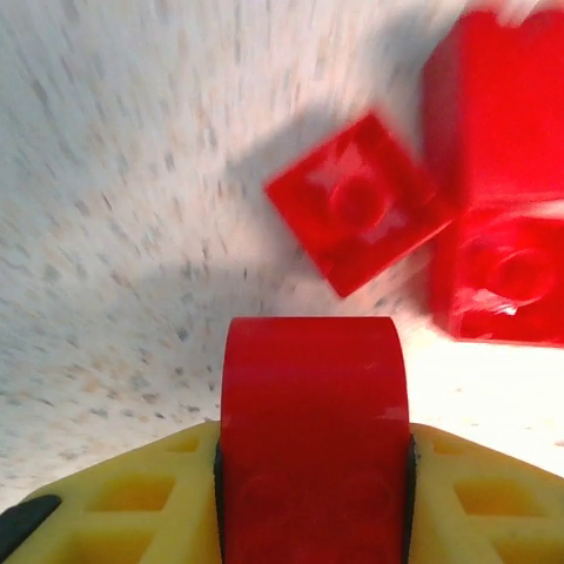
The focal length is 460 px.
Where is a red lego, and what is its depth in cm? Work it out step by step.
Pixel: (315, 431)
Opposite edges: (220, 440), (409, 440)
Apparent size = 409 - 220 = 189 px
Physical size ≈ 3.2 cm
Depth = focal length * physical size / apparent size = 460 * 3.2 / 189 = 7.8 cm
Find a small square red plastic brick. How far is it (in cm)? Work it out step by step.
Pixel: (360, 205)
Opposite edges: (300, 243), (415, 163)
Apparent size = sqrt((415 - 300)^2 + (243 - 163)^2) = 140 px
Physical size ≈ 3.1 cm
Depth = focal length * physical size / apparent size = 460 * 3.1 / 140 = 10.2 cm
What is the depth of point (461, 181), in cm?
9.6
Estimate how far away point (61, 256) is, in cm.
12.5
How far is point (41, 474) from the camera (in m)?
0.132
